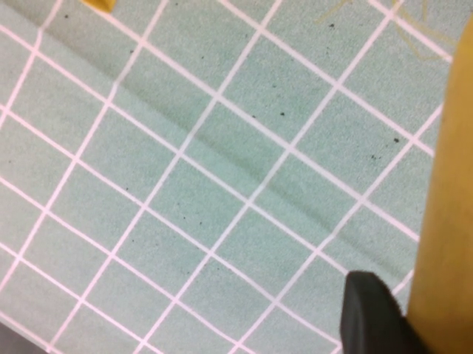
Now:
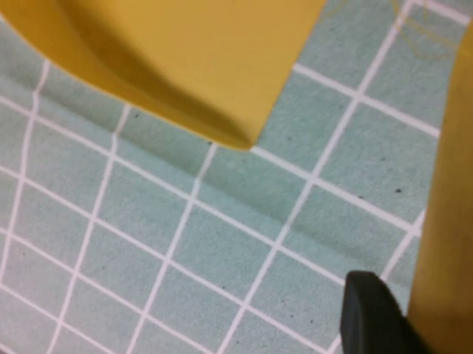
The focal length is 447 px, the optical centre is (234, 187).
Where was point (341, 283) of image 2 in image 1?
[229, 189]
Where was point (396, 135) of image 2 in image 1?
[287, 65]
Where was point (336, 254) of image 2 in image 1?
[228, 163]
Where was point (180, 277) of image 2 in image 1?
[87, 176]
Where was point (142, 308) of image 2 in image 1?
[44, 204]
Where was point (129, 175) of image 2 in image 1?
[50, 72]
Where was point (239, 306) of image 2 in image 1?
[138, 206]
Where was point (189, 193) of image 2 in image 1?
[106, 96]
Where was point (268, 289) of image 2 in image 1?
[167, 192]
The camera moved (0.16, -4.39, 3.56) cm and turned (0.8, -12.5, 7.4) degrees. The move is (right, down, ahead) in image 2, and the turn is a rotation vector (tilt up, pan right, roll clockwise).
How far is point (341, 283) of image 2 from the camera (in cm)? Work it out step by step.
Same point in image 1: (229, 189)
Lens distortion: small
With the camera's turn undone = (229, 189) rotated by (-0.8, 12.5, -7.4) degrees = (328, 190)
Parallax in y = 190 − 283 = -93 px
Pixels from centre = 190 − 187 = 3 px
Depth = (focal length × move down − pixels from centre × move ahead) ÷ parallax = (447 × (-4.39) − 3 × 3.56) ÷ (-93) = (-1962.33 − 10.68) ÷ (-93) = -1973.01 ÷ (-93) = 21.2 cm
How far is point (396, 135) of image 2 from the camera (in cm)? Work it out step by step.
Same point in image 1: (287, 65)
Lens distortion: small
With the camera's turn undone = (287, 65) rotated by (-0.8, 12.5, -7.4) degrees = (373, 54)
Parallax in y = 54 − 135 = -81 px
Pixels from centre = 54 − 187 = -133 px
Depth = (focal length × move down − pixels from centre × move ahead) ÷ parallax = (447 × (-4.39) − (-133) × 3.56) ÷ (-81) = (-1962.33 − (-473.48)) ÷ (-81) = -1488.85 ÷ (-81) = 18.4 cm
